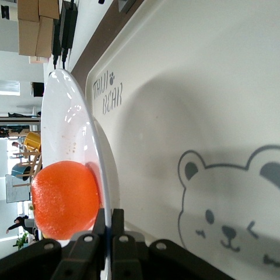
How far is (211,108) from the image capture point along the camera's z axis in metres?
0.164

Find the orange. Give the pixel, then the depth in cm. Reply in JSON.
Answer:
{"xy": [64, 198], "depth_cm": 18.9}

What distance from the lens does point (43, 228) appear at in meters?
0.188

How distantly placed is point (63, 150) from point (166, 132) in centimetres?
12.9

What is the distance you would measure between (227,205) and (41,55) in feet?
3.237

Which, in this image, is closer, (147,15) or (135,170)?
(147,15)

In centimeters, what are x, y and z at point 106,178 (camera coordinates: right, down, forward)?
(-2.1, 2.4, 14.1)

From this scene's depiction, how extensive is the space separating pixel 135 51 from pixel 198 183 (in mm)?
169

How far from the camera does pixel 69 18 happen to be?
0.546 m

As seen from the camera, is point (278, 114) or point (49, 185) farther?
point (49, 185)

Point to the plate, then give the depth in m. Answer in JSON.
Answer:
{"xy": [73, 128], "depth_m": 0.239}

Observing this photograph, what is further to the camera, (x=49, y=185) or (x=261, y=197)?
(x=49, y=185)

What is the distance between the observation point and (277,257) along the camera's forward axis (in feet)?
0.409

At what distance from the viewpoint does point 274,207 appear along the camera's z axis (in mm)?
125

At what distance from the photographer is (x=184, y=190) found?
19.2cm

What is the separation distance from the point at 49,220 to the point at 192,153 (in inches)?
5.15

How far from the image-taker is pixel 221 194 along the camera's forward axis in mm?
157

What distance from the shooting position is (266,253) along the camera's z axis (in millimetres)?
130

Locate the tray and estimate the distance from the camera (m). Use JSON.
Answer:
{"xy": [219, 116], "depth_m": 0.157}

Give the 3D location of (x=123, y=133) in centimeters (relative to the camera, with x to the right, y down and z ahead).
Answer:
(-2.2, -0.8, 29.8)
